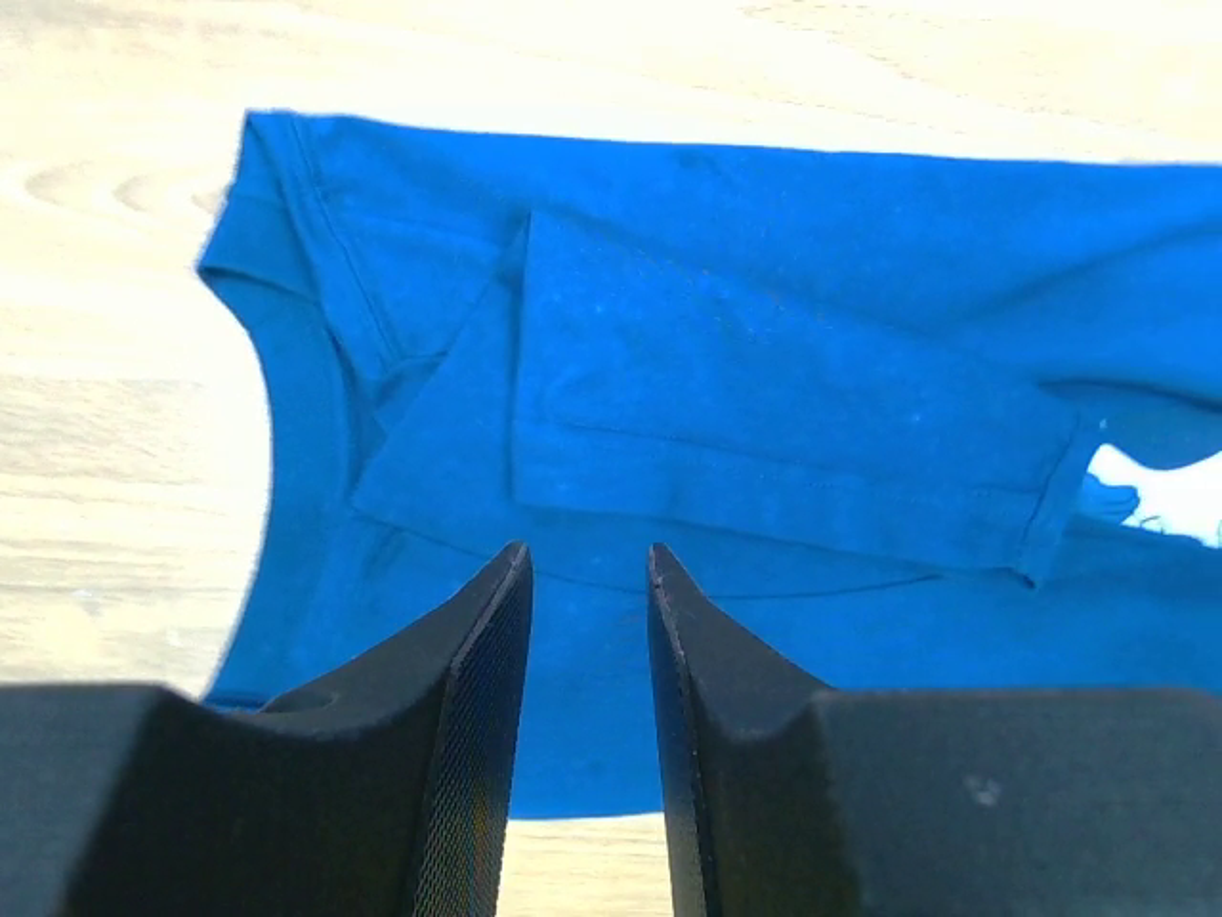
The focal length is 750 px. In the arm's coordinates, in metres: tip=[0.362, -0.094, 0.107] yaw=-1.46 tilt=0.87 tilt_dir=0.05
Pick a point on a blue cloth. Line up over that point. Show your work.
Blue cloth: at (833, 373)
Spot straight below the gripper: (575, 527)
Gap right in the image ≈ 0.077 m
Gap up in the image ≈ 0.046 m
Image right, in the arm's axes = (cos(yaw), sin(yaw)) = (cos(-1.46), sin(-1.46)) = (0.111, -0.994)
Image up, in the arm's axes = (-sin(yaw), cos(yaw)) = (0.994, 0.111)
Move = gap right × image right + gap up × image up = 0.077 × (0.111, -0.994) + 0.046 × (0.994, 0.111) = (0.054, -0.071) m
Target = tip + move = (0.362, -0.094) + (0.054, -0.071) = (0.416, -0.165) m
Distance to move = √(0.054² + (-0.071)²) = 0.089 m
Lined up to begin with (within 0.02 m)? 0.089 ≥ 0.02, so no
